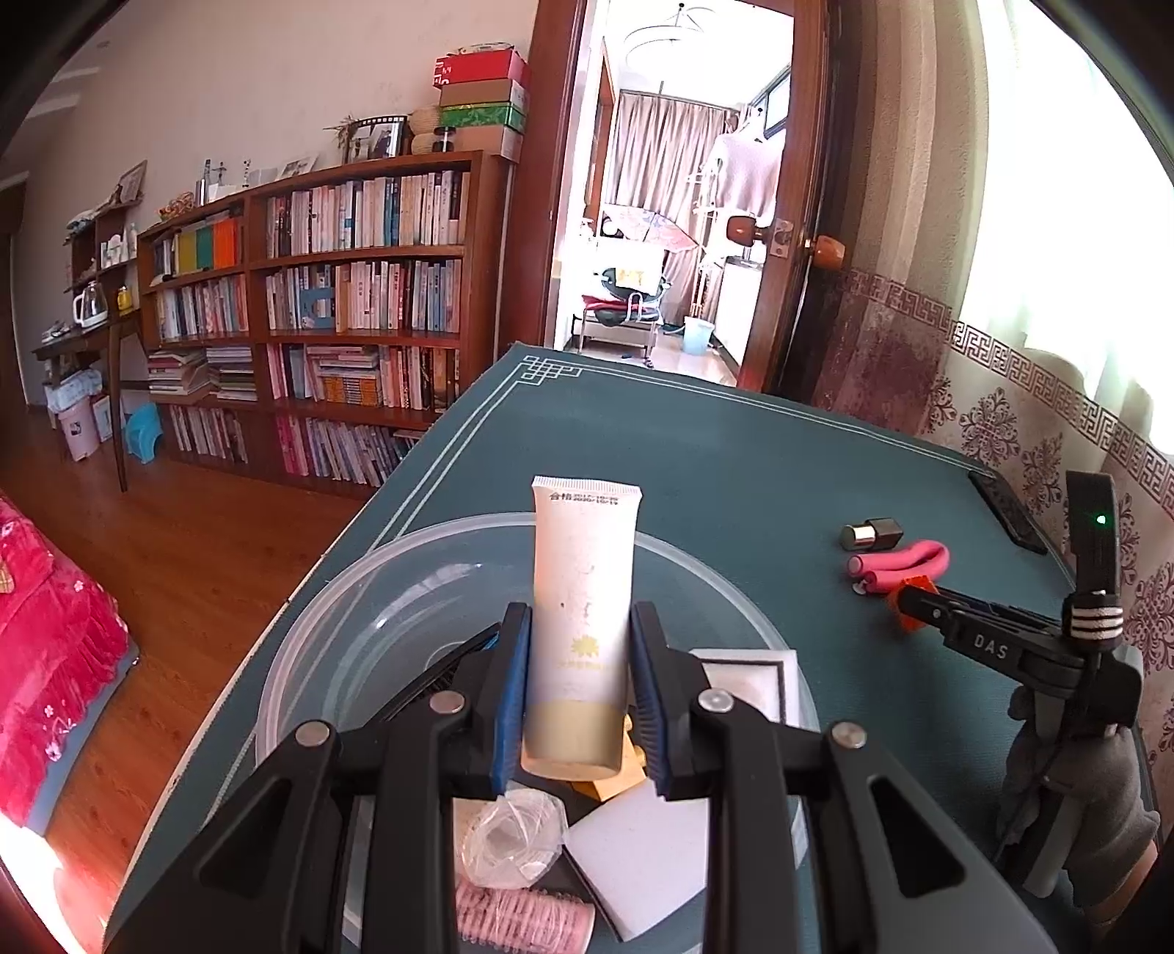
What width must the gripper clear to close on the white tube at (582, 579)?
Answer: about 0.9 in
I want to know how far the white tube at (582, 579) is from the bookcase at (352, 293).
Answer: about 52.0 in
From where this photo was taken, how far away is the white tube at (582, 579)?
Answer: about 4.3 in
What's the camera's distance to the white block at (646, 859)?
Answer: about 4.3 in
